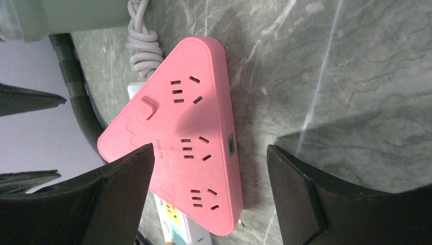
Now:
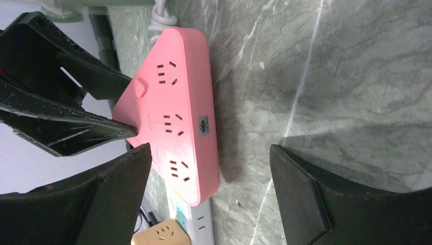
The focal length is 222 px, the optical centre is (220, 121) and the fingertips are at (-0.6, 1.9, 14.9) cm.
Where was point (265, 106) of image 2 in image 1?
[269, 131]
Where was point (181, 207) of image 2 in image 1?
[178, 230]
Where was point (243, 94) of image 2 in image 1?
[242, 117]
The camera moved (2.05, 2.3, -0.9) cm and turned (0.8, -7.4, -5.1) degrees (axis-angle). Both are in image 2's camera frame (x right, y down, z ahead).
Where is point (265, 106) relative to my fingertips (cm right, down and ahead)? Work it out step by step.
In image 1: (269, 131)
Lens distortion: small
With the camera's turn undone = (269, 131) rotated by (-0.8, 7.4, 5.1) degrees = (299, 140)
Parallax in x = 299 − 265 = 34 px
Pixels from centre = 299 − 220 = 79 px
Depth = (focal length × move right − pixels from centre × move ahead) ÷ parallax = (222 × 2.05 − 79 × (-0.9)) ÷ 34 = (455.1 − (-71.1)) ÷ 34 = 526.2 ÷ 34 = 15.5 cm
Right of the camera = (x − centre x) × depth ÷ focal length = (265 − 220) × 15.5 ÷ 222 = 3.1 cm
Down from the camera = (y − centre y) × depth ÷ focal length = (106 − 121) × 15.5 ÷ 222 = -1.0 cm
Offset = (right, down, depth) − fingertips = (3.1, -1.0, 15.5) − (-0.6, 1.9, 14.9) = (3.7, -2.9, 0.6) cm
Between the fingers? no
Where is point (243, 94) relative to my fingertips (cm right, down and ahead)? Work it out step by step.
In image 1: (242, 117)
Lens distortion: small
With the camera's turn undone = (242, 117) rotated by (-0.8, 7.4, 5.1) degrees = (272, 123)
Parallax in x = 272 − 243 = 29 px
Pixels from centre = 272 − 220 = 52 px
Depth = (focal length × move right − pixels from centre × move ahead) ÷ parallax = (222 × 2.05 − 52 × (-0.9)) ÷ 29 = (455.1 − (-46.8)) ÷ 29 = 501.9 ÷ 29 = 17.3 cm
Right of the camera = (x − centre x) × depth ÷ focal length = (243 − 220) × 17.3 ÷ 222 = 1.8 cm
Down from the camera = (y − centre y) × depth ÷ focal length = (94 − 121) × 17.3 ÷ 222 = -2.1 cm
Offset = (right, down, depth) − fingertips = (1.8, -2.1, 17.3) − (-0.6, 1.9, 14.9) = (2.4, -4.0, 2.4) cm
Between the fingers? no
